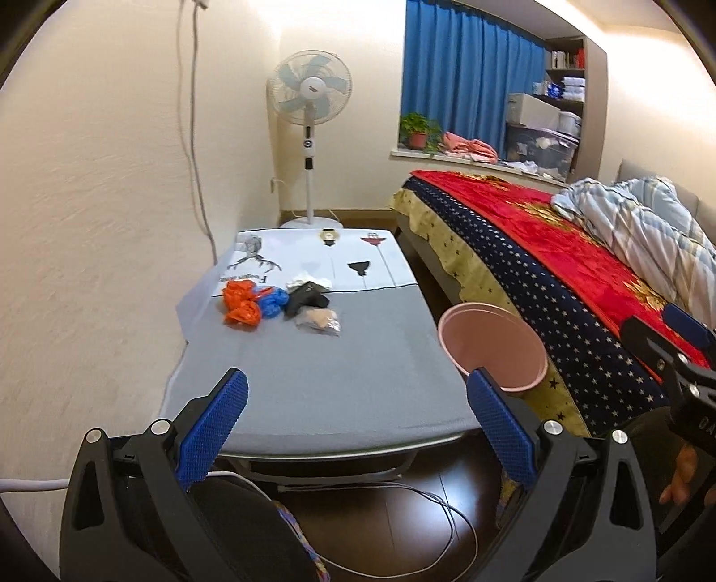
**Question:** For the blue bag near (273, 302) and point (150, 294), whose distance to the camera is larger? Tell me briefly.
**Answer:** That's the blue bag near (273, 302).

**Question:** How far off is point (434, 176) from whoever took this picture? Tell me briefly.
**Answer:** Maybe 1.201 meters.

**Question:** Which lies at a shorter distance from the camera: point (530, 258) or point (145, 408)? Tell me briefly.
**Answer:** Point (145, 408) sits closer.

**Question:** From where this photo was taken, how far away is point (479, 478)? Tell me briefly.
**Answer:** I'd estimate 0.520 meters.

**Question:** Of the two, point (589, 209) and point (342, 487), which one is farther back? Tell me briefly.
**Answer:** That's point (589, 209).

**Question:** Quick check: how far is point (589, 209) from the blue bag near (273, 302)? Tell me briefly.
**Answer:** My estimate is 1.148 meters.

